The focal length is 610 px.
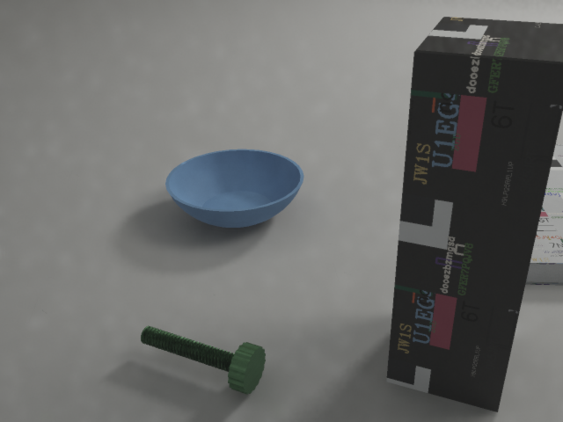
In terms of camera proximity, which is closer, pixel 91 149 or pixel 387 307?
pixel 387 307

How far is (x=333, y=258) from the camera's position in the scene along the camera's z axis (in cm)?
48.8

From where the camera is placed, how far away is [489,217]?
0.294 metres

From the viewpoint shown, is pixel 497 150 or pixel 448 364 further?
pixel 448 364

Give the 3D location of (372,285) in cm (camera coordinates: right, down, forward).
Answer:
(6.8, 5.6, 45.7)

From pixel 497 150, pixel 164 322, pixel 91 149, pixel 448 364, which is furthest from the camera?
pixel 91 149

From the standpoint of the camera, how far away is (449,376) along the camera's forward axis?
13.79 inches

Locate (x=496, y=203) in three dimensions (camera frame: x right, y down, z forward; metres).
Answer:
(0.102, -0.004, 0.290)

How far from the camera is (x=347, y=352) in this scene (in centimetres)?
39.5

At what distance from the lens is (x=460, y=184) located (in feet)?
0.959

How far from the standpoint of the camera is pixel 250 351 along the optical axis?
1.174ft

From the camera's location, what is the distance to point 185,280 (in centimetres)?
46.8

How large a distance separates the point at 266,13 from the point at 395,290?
1059mm

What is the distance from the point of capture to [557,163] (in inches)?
22.98

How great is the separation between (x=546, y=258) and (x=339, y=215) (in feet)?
0.579

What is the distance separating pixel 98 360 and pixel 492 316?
0.799 ft

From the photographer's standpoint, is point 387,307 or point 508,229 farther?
point 387,307

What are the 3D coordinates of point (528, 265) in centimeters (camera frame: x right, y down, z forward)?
(12.0, 2.6, 29.8)

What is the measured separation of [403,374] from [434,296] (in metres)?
0.062

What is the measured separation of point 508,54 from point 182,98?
0.623 meters

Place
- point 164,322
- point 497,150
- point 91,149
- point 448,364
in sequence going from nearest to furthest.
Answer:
point 497,150
point 448,364
point 164,322
point 91,149

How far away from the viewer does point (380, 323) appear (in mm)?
420

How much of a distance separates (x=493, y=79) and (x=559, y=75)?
0.086 feet
